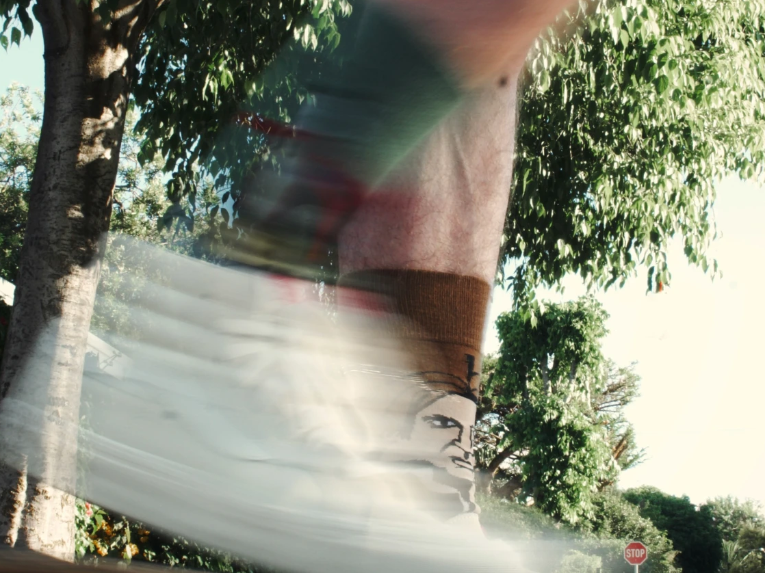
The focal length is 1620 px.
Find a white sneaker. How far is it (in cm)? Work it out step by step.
Position in the image: (258, 431)
Endpoints: (55, 330), (523, 571)
Size in the image = √((523 - 55)² + (571 - 330)²) = 526 px
True size ≈ 30.1 cm
Depth = focal length · true size / size in the image = 1620 · 30.1 / 526 = 92.7 cm
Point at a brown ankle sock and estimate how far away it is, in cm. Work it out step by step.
Position in the image: (436, 322)
Endpoints: (396, 271), (478, 393)
Size in the image = √((478 - 396)² + (393 - 271)²) = 147 px
True size ≈ 8.8 cm
Depth = focal length · true size / size in the image = 1620 · 8.8 / 147 = 97.0 cm
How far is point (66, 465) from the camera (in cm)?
96.8
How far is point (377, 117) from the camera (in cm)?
90.8
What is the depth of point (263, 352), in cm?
92.8
